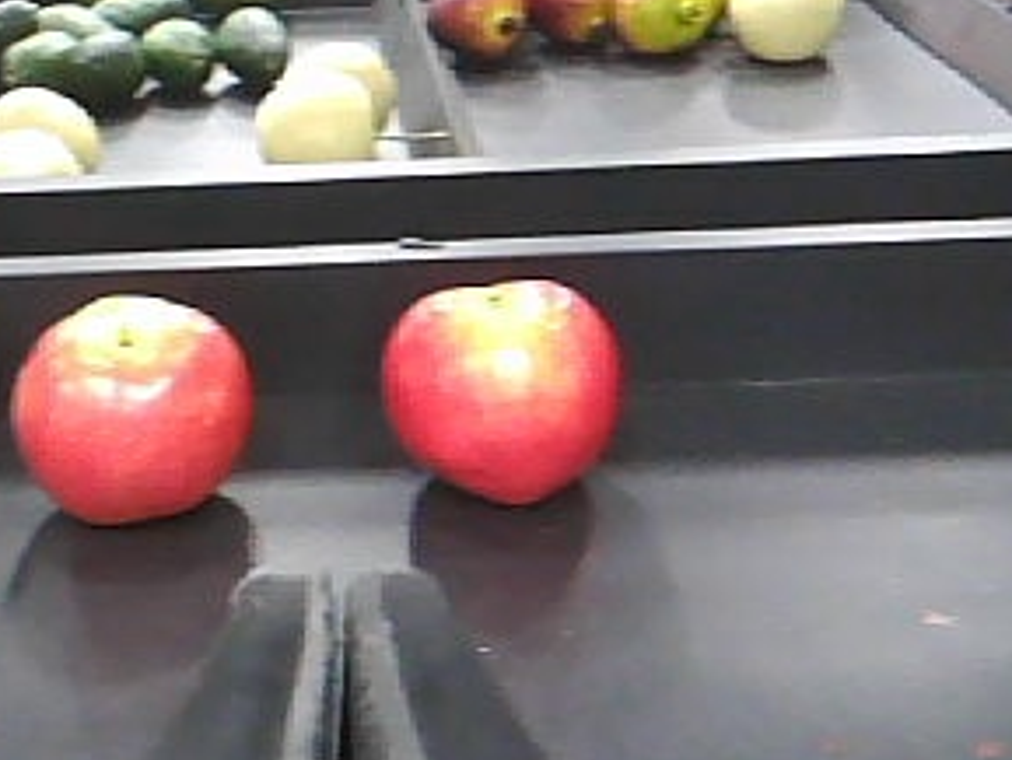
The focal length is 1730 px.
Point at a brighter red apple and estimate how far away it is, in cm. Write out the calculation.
Location: (502, 376)
Endpoints: (383, 392), (621, 392)
Size in the image = 621 - 383 = 238 px
Actual size ~ 9.8 cm
Distance from the camera = focal length * actual size / size in the image = 1730 * 9.8 / 238 = 71.2 cm
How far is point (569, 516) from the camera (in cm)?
71.5
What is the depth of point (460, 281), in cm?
80.6
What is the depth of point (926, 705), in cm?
57.8
